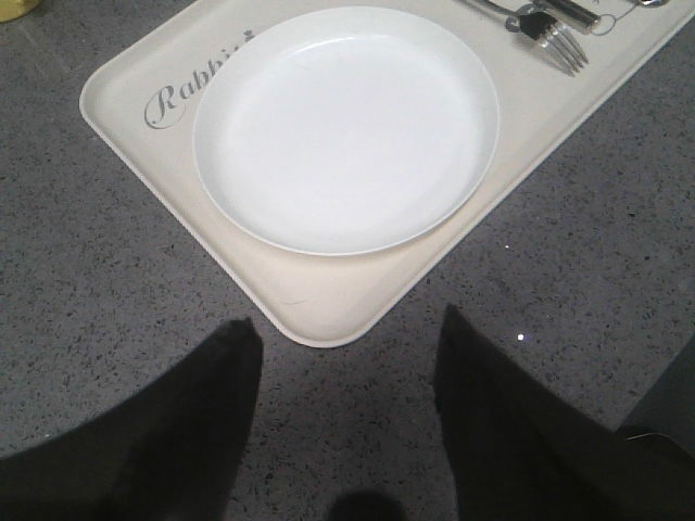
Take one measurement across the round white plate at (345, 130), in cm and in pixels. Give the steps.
Physical size ≈ 18.4 cm
Opposite edges: (194, 130), (497, 130)
Size in the image = 497 - 194 = 303 px
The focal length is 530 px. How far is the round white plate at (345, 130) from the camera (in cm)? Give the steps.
Distance from the camera = focal length × physical size / size in the image = 530 × 18.4 / 303 = 32.2 cm
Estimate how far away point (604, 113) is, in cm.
32.8
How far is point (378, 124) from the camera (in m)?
0.34
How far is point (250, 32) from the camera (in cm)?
39.4
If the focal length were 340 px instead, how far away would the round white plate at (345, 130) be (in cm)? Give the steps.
Distance from the camera = focal length × physical size / size in the image = 340 × 18.4 / 303 = 20.6 cm
